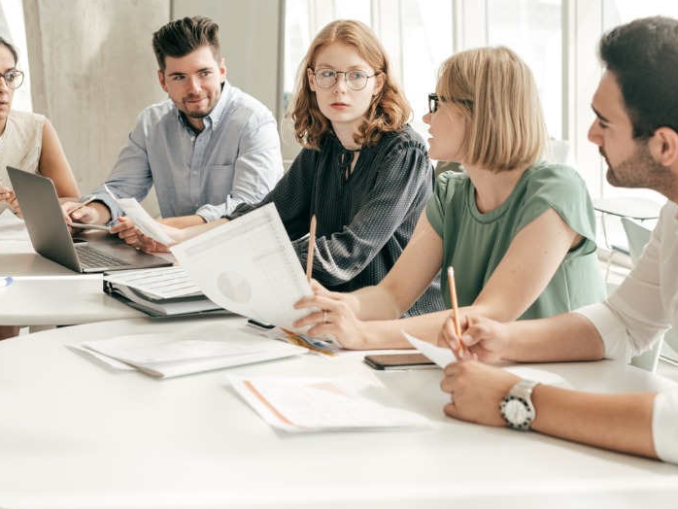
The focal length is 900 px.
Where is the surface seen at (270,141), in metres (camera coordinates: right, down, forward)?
(-0.28, -0.46, 3.64)

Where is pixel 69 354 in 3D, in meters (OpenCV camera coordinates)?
(-0.51, 0.19, 1.71)

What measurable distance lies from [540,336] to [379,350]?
31 centimetres

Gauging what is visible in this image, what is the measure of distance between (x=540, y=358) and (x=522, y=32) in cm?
606

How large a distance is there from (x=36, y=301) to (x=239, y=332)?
582mm

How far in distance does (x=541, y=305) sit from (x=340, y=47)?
1.04 m

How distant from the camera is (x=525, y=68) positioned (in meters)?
2.11

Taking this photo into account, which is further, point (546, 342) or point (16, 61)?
point (16, 61)

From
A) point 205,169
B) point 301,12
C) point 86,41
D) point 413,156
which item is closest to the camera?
point 413,156

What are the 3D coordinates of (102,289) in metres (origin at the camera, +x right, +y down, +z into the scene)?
(-0.60, 0.09, 2.27)

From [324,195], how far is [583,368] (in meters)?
1.30

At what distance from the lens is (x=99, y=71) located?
6651 mm

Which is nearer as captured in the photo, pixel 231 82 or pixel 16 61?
pixel 16 61

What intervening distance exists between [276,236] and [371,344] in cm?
32

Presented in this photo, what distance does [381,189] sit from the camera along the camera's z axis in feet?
8.33

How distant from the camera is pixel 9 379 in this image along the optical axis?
1.56 m

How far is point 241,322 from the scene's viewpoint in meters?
1.99

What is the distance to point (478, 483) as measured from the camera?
1.17 metres

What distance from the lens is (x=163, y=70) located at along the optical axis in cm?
360

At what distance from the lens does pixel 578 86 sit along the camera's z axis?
21.7 feet

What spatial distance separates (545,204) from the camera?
1.94 metres

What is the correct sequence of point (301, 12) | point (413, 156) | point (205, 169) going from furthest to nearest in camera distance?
point (301, 12)
point (205, 169)
point (413, 156)

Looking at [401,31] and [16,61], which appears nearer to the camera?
[16,61]
